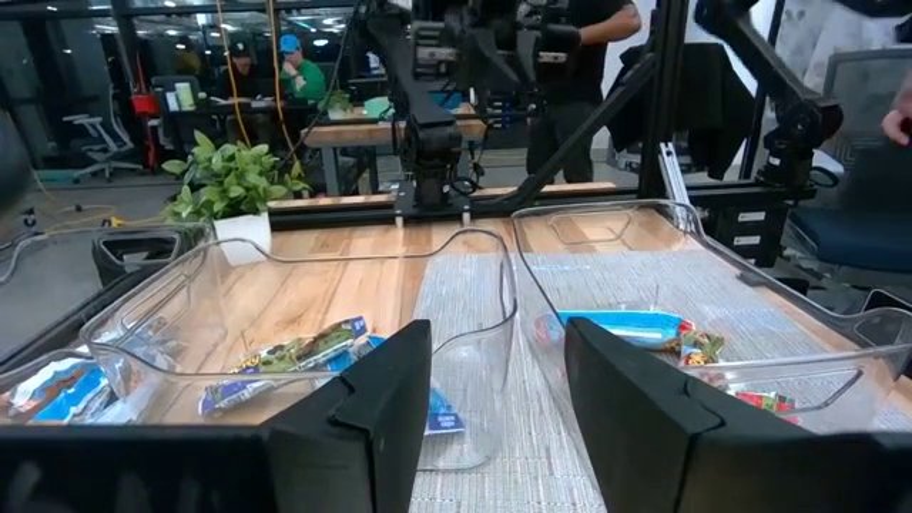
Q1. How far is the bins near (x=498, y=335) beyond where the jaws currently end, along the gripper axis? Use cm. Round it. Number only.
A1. 29

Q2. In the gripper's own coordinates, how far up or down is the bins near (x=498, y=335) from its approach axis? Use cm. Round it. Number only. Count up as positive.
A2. -16

